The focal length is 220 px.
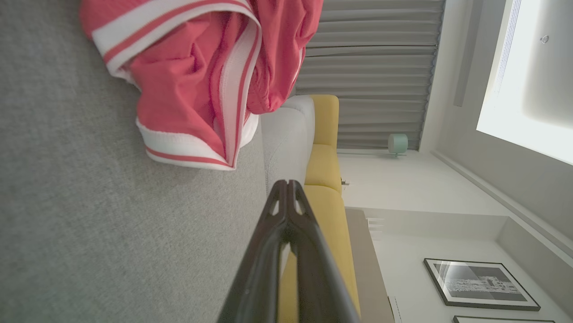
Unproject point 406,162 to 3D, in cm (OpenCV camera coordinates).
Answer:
(172.8, -13.3, 313.0)

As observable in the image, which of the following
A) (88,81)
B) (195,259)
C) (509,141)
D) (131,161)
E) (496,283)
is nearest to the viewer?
(88,81)

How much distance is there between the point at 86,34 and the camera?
0.307ft

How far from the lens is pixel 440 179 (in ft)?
8.405

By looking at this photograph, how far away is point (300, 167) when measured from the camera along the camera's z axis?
114.9 cm

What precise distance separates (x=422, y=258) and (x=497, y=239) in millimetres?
817

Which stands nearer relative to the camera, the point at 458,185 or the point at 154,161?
the point at 154,161

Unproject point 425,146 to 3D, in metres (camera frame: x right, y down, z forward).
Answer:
(2.279, -0.407, 3.527)

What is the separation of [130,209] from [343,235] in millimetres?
1253

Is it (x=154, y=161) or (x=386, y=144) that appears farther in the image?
(x=386, y=144)

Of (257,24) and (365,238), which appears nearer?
(257,24)

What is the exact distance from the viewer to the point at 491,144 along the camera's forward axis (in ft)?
7.776

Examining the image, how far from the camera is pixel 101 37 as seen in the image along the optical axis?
0.309ft

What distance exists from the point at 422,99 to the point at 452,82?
1.456 feet

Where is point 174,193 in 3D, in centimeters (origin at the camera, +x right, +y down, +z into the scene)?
(-8.5, 1.7, 16.6)

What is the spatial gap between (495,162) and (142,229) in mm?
3227

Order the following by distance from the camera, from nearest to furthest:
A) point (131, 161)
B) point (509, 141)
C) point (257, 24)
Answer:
point (131, 161) < point (257, 24) < point (509, 141)

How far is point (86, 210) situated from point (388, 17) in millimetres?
3904

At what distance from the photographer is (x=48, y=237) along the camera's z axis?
0.092m

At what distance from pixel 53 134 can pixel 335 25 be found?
3.757 meters

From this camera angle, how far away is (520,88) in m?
2.116

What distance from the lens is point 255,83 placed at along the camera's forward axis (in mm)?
184

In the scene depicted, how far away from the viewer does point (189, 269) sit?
187 mm
